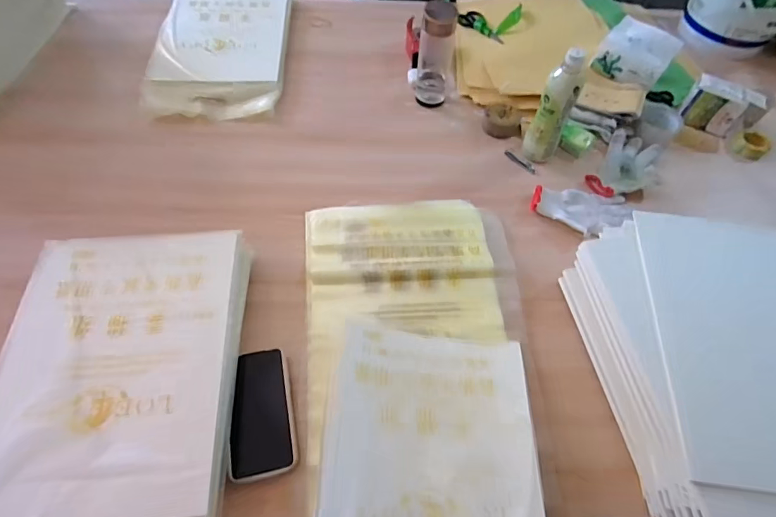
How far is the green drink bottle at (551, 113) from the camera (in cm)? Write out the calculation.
Opposite edges: (579, 48), (531, 163)
Real size: about 22.4 cm
Size in the image = sqrt((579 - 531)^2 + (163 - 48)^2) = 125 px
Focal length: about 440 px
Depth = focal length * real size / size in the image = 440 * 22.4 / 125 = 78.8 cm
